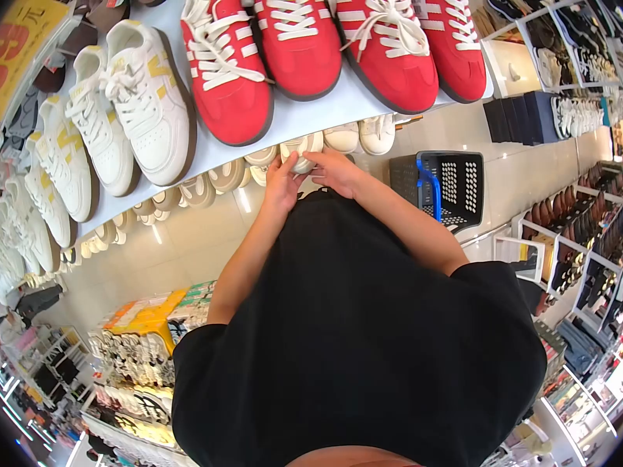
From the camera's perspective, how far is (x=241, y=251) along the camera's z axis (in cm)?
47.6

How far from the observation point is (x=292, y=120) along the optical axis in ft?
0.838

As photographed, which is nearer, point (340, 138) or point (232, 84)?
point (232, 84)

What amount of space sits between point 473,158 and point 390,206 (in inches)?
37.35

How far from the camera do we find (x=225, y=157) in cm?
26.5

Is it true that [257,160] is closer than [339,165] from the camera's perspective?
No

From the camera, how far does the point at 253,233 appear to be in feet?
1.597

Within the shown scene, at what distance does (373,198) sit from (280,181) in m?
0.195

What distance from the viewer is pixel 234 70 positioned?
183 mm

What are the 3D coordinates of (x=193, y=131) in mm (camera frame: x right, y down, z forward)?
(-143, -120, 246)

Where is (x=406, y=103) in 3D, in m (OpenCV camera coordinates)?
(0.104, -0.141, 0.222)

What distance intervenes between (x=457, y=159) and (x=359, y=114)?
1174 mm

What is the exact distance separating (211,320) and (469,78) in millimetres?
578

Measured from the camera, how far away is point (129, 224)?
59.5cm

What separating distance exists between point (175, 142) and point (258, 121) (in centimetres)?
9.9

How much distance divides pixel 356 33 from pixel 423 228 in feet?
1.040

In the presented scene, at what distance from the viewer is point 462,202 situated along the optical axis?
1152 millimetres

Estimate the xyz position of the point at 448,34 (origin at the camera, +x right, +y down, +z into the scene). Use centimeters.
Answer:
(15.5, -22.1, 16.6)

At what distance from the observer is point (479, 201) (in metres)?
1.011

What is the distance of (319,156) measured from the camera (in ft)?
1.516

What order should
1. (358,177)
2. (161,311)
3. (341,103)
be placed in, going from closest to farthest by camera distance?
(341,103) < (358,177) < (161,311)

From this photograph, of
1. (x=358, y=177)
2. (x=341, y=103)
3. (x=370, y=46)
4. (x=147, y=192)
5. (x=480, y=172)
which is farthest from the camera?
(x=480, y=172)

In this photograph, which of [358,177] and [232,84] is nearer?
[232,84]
